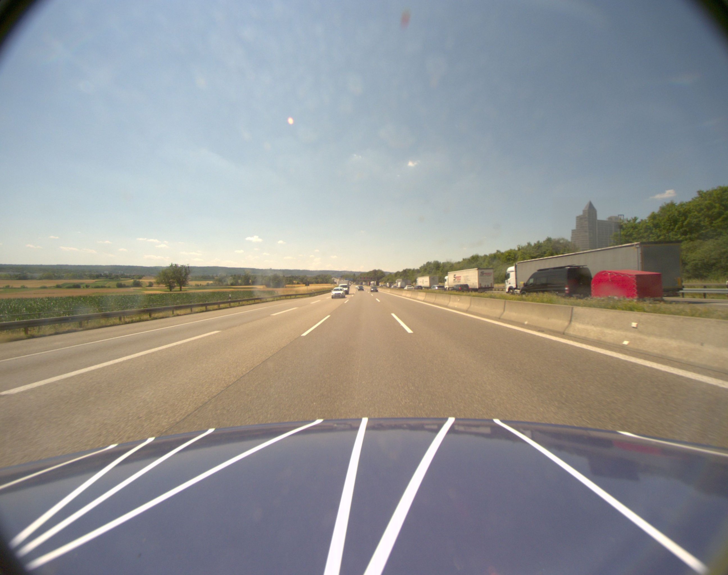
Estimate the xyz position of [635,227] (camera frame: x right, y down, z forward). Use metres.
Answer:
(42.12, -9.73, 39.83)

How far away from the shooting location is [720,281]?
72.1ft

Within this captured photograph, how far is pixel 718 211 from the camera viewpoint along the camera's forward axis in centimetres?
3052

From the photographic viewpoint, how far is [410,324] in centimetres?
1074

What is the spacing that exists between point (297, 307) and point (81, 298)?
29210mm

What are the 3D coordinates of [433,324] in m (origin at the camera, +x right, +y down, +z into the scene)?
(2.84, 1.42, 10.73)

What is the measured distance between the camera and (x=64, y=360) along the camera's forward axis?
23.1 ft

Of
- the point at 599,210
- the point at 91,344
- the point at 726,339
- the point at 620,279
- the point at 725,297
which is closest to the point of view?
the point at 726,339

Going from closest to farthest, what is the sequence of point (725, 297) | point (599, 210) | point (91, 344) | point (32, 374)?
point (32, 374) < point (91, 344) < point (725, 297) < point (599, 210)

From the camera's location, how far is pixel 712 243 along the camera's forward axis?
1087 inches

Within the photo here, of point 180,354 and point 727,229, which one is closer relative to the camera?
point 180,354

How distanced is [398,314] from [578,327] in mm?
8551

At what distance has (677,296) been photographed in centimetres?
1313

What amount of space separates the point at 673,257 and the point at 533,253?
49.2 m

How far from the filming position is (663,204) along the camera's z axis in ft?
123

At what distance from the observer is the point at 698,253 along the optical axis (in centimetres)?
2810

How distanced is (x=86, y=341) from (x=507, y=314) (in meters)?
16.4

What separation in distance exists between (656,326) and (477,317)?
23.4 feet

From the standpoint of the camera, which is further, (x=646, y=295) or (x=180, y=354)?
(x=646, y=295)

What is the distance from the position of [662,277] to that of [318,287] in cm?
7080

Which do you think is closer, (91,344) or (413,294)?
(91,344)

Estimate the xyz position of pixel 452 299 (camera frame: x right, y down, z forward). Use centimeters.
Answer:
(585, 60, 1715)

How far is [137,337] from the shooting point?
1020cm
